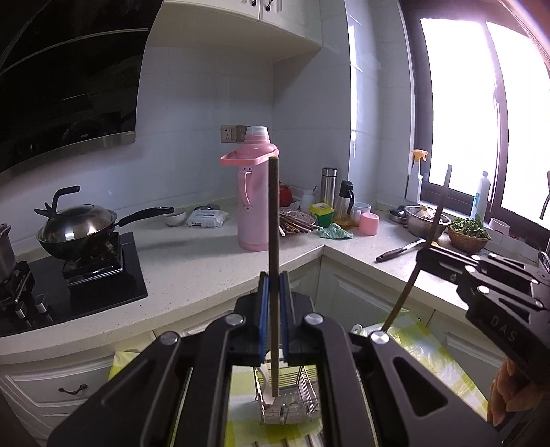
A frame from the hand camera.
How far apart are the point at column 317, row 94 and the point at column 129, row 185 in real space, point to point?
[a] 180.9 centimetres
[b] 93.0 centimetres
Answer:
b
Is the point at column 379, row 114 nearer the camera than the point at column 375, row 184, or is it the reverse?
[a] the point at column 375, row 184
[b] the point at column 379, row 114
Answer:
b
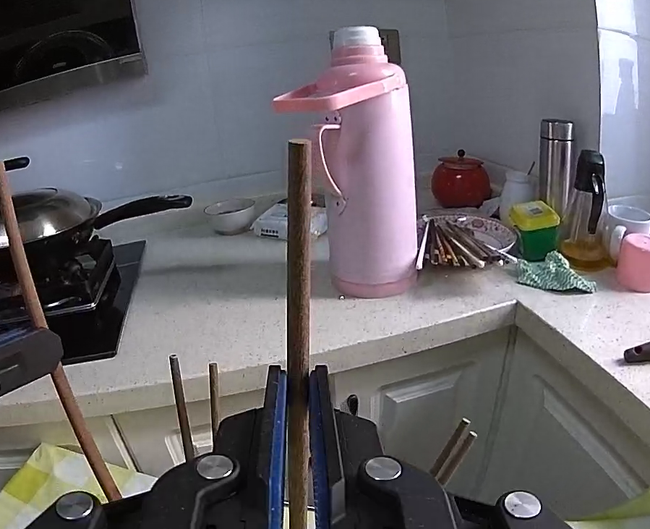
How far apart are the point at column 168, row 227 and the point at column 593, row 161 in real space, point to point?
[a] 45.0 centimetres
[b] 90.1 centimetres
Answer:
b
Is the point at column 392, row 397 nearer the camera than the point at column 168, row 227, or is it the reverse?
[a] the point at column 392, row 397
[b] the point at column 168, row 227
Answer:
a
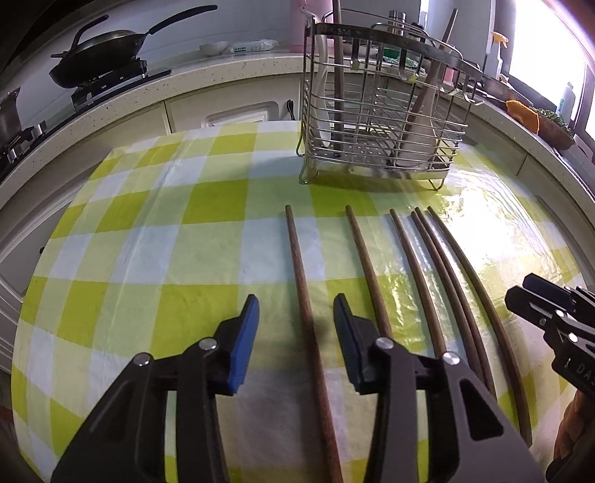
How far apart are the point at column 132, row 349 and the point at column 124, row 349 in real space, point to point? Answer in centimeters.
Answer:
0.8 centimetres
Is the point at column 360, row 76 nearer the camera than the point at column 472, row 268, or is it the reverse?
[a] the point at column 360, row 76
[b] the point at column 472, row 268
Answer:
b
